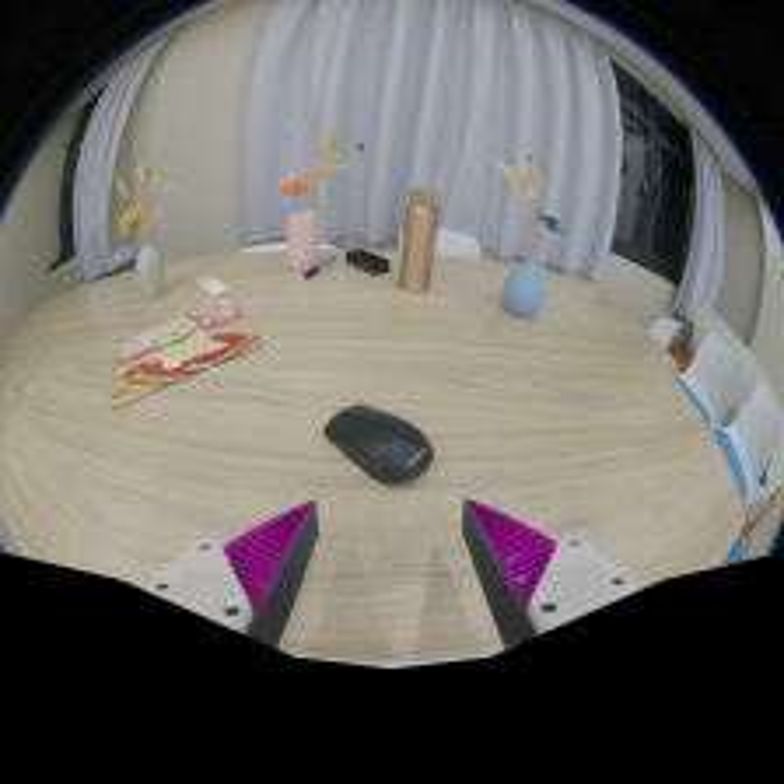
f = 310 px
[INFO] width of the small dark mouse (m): 0.051
